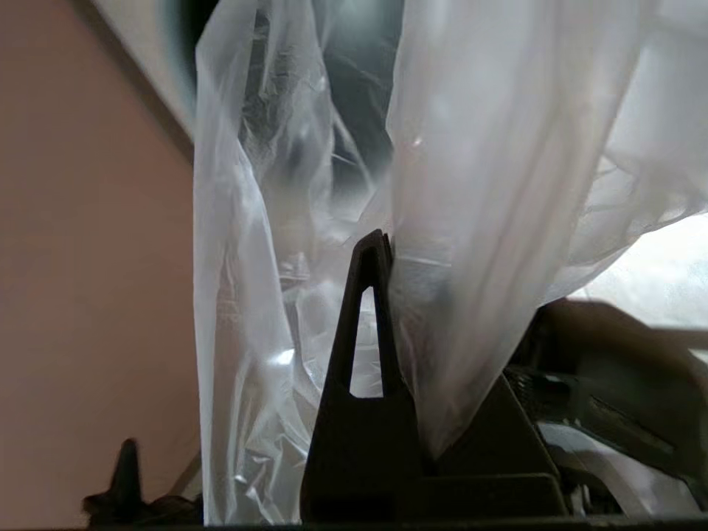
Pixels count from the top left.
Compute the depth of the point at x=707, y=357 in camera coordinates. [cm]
Roughly 70.3 centimetres.
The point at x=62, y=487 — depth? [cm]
Somewhere near 72.4 centimetres.
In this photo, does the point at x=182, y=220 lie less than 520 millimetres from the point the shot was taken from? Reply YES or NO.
NO.
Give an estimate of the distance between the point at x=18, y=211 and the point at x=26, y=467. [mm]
approx 378 millimetres
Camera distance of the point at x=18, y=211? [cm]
71.4 centimetres from the camera.
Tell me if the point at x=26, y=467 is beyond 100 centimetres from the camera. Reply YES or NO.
NO.
